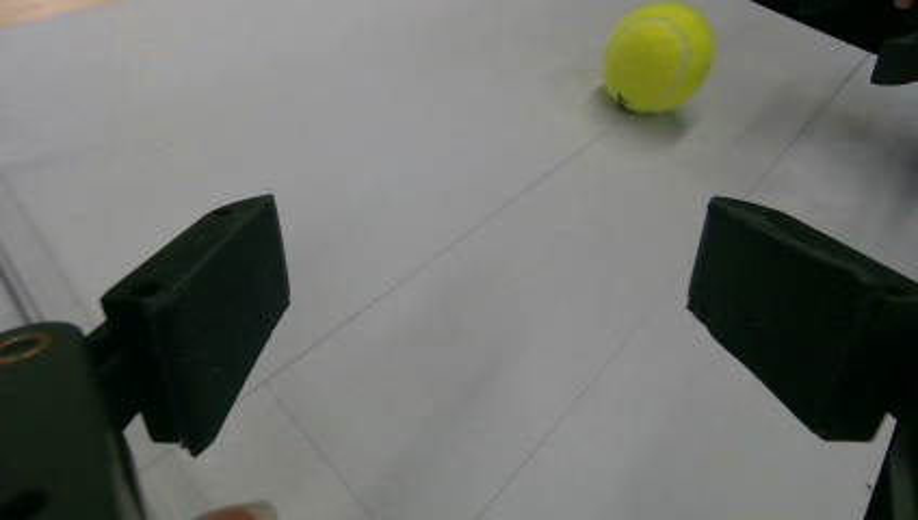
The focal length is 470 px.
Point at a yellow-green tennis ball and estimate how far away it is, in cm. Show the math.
Location: (661, 40)
Edge pixels: (605, 58), (711, 58)
Apparent size = 711 - 605 = 106 px
Real size ≈ 6.2 cm
Depth = focal length * real size / apparent size = 470 * 6.2 / 106 = 27.5 cm
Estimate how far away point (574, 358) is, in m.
0.21
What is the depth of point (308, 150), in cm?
25.8
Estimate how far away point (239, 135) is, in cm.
25.8
